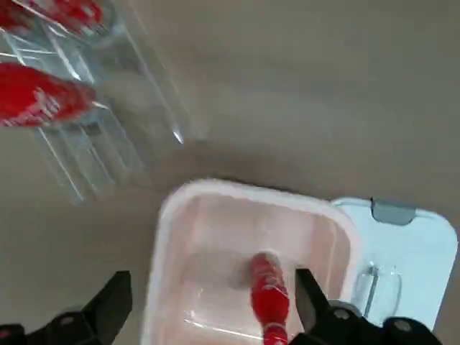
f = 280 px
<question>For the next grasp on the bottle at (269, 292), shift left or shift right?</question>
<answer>Right</answer>
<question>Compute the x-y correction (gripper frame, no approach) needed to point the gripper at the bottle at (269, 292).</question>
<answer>5.7 cm right and 12.3 cm down</answer>
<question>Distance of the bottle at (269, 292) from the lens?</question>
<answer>35.9 cm</answer>
